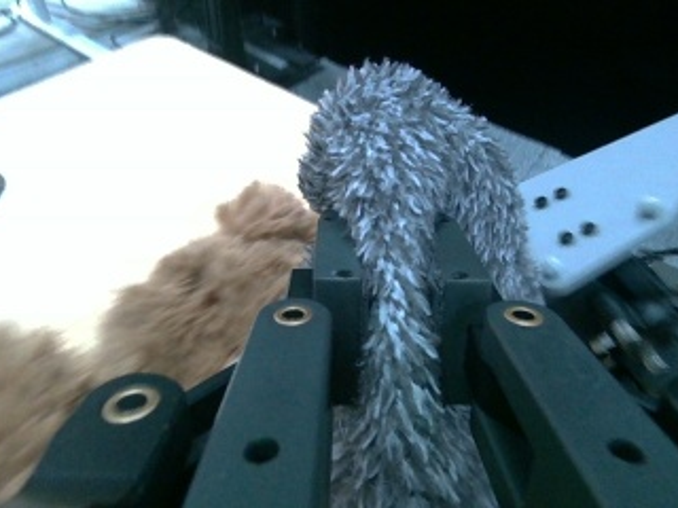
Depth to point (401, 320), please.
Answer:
Approx. 84 millimetres.
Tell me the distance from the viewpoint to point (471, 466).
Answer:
Approx. 83 millimetres.
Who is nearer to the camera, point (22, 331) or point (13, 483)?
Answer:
Point (13, 483).
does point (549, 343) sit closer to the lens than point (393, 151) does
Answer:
Yep.
